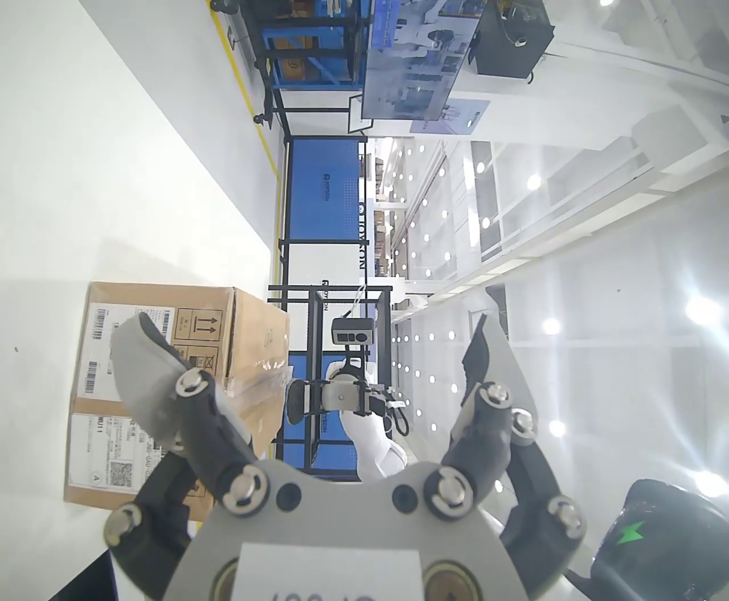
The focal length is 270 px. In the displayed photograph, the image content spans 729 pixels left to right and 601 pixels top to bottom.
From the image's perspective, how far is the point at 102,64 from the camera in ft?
0.889

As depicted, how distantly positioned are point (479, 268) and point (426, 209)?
5.635ft

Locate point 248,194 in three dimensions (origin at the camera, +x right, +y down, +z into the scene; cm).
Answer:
(-90.7, -100.1, 243.9)

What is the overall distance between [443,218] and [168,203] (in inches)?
227.42

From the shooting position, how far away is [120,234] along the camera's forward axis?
1.064ft

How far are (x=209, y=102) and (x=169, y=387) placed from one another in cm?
226.1

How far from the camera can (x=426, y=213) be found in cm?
561.3

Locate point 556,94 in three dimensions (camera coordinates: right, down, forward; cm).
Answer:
(249.8, -253.4, 302.7)

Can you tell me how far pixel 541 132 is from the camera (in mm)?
3483

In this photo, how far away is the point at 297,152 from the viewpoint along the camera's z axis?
12.037 feet

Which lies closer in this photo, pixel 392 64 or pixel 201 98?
pixel 201 98

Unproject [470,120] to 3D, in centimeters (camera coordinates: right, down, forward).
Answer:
(155.5, -236.4, 336.8)

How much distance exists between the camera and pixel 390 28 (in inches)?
76.31

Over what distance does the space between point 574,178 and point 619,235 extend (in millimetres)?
1088

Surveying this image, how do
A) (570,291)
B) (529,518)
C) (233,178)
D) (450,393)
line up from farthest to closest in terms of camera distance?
(450,393) > (570,291) > (233,178) > (529,518)

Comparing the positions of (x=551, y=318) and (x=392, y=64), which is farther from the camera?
(x=551, y=318)

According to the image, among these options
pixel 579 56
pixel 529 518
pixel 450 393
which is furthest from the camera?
pixel 450 393

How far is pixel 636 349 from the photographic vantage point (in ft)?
11.658

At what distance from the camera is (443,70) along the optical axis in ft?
7.502

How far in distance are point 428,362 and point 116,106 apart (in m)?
6.583

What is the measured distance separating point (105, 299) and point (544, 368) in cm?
540.3

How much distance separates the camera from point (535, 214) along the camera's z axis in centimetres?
435.0

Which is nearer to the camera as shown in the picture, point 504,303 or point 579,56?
point 579,56
